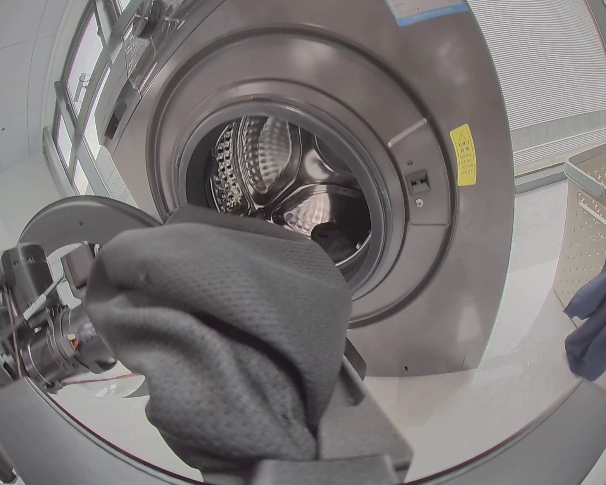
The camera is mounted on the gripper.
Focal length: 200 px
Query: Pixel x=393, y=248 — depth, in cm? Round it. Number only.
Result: 22
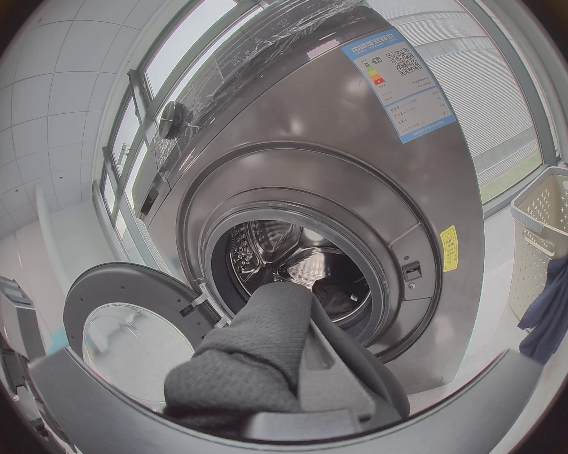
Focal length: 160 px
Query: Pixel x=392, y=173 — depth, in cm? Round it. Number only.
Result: 13
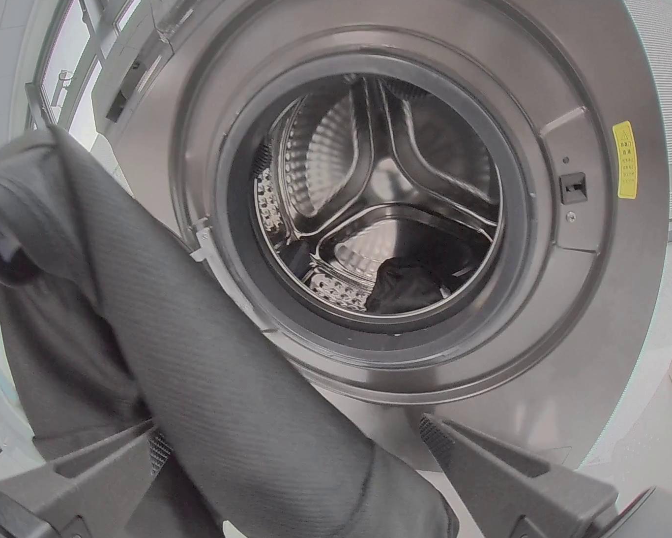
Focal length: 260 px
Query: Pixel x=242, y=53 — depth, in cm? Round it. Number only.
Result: 18
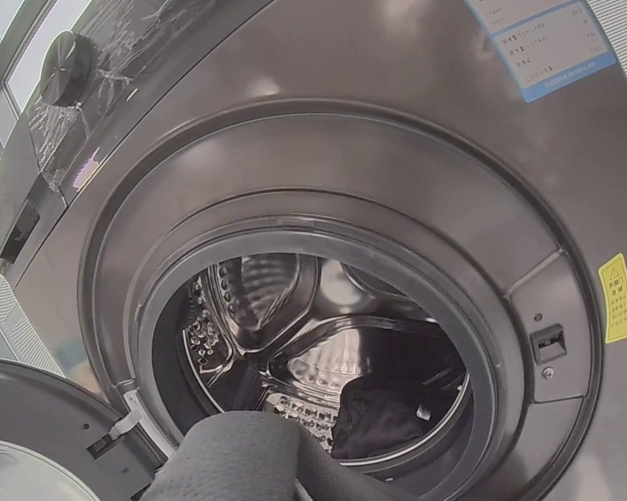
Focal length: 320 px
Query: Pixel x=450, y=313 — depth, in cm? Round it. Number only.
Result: 19
